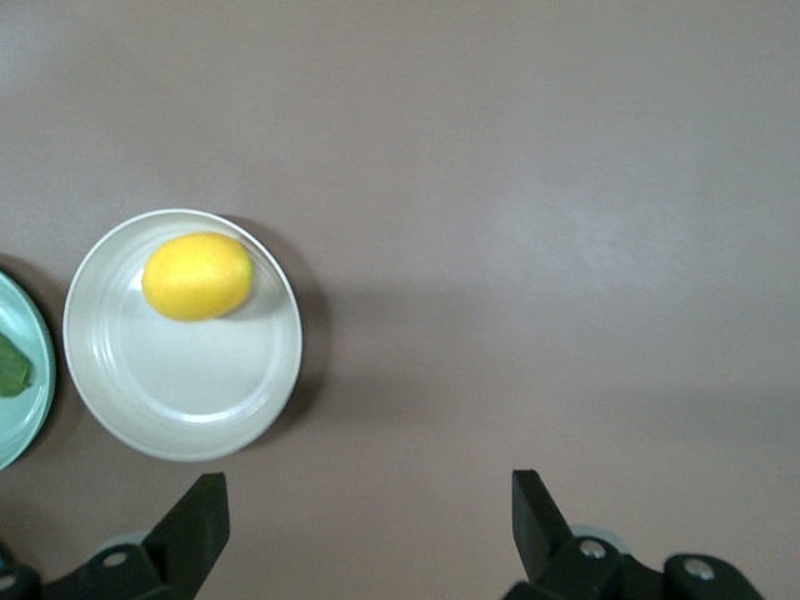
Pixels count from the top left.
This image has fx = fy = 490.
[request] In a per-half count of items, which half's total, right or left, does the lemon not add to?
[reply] Right.
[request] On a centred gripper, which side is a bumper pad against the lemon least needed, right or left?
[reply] Right.
